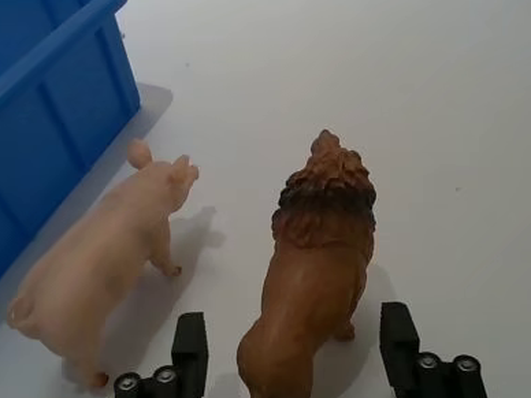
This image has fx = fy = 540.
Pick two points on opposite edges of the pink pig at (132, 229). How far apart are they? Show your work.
True size ≈ 8.6 cm
Endpoints: (52, 351), (181, 156)
Size in the image = √((181 - 52)² + (351 - 156)²) = 234 px
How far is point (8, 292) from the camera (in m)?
0.230
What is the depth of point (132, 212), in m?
0.197
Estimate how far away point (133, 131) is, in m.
0.300
